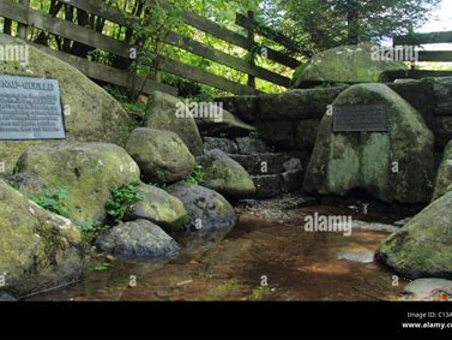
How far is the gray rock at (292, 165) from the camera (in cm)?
850.8
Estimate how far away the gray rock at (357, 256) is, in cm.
428.1
